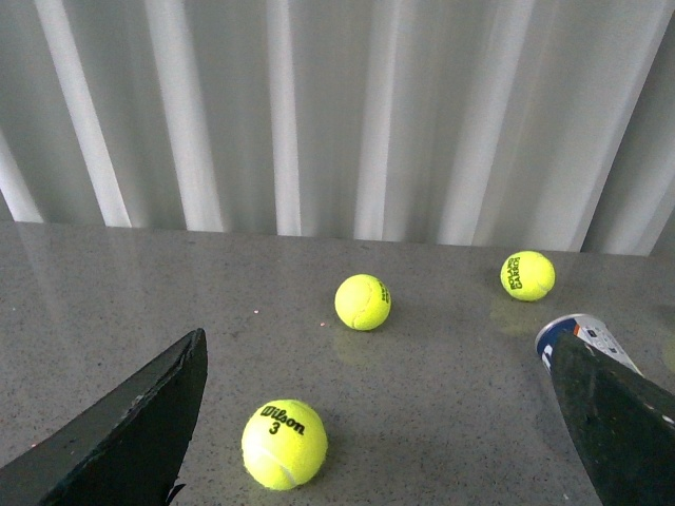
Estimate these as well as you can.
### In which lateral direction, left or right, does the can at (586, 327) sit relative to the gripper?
Right

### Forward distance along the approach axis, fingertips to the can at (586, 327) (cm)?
23 centimetres

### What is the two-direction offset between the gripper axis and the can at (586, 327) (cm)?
Right: 23 centimetres and down: 19 centimetres

